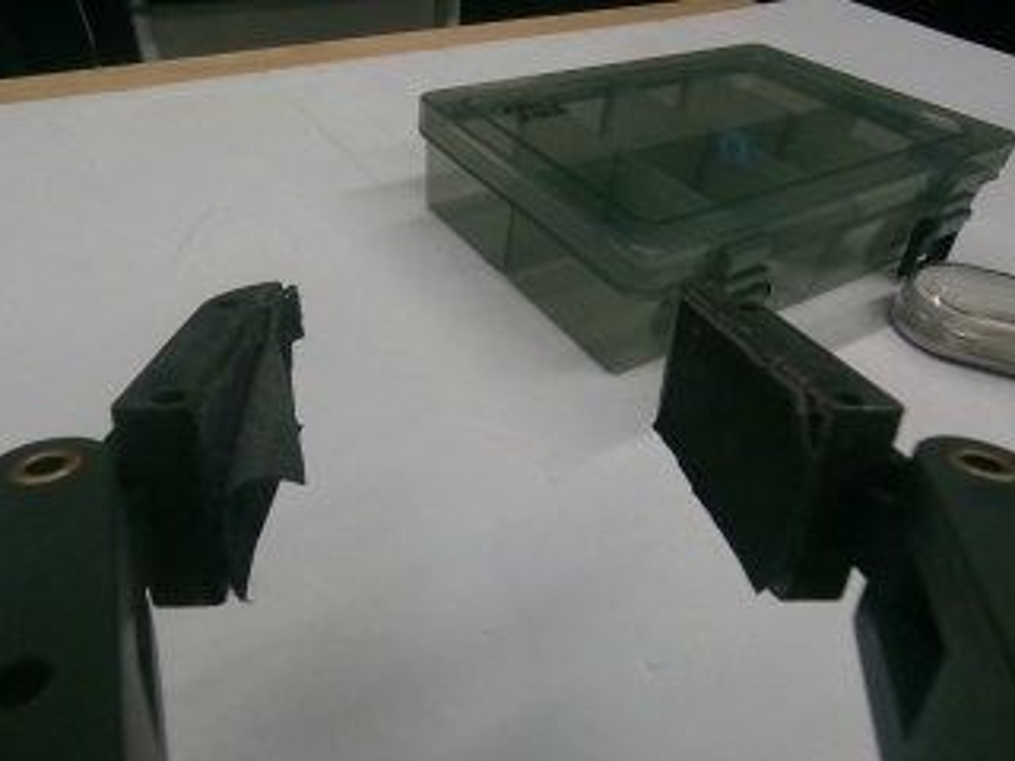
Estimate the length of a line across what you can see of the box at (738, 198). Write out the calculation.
Actual size ≈ 21.0 cm
Edge pixels: (466, 239), (1003, 160)
Size in the image = √((1003 − 466)² + (239 − 160)²) = 543 px
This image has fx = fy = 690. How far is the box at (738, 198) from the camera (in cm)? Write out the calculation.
Distance = focal length × actual size ÷ size in the image = 690 × 21.0 ÷ 543 = 26.7 cm
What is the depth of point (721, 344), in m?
0.093
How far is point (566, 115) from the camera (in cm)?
26.7
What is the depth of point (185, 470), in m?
0.076
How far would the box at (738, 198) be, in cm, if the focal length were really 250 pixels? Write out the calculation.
Distance = focal length × actual size ÷ size in the image = 250 × 21.0 ÷ 543 = 9.7 cm
